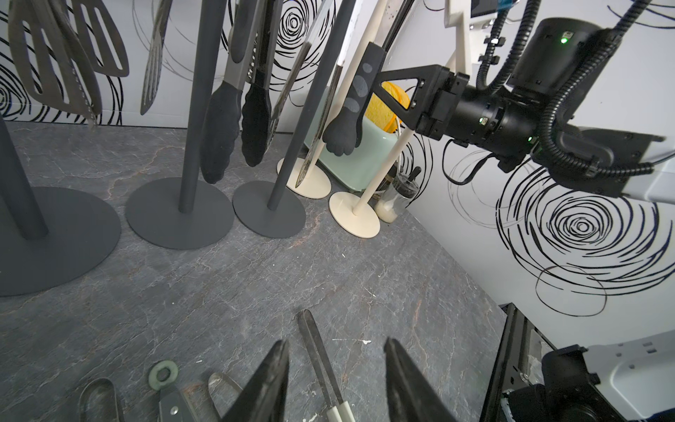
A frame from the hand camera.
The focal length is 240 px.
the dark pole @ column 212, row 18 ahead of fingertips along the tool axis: 20.3 cm
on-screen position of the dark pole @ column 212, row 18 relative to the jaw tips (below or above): above
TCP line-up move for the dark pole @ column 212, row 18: 11.1 cm to the left, 13.9 cm up
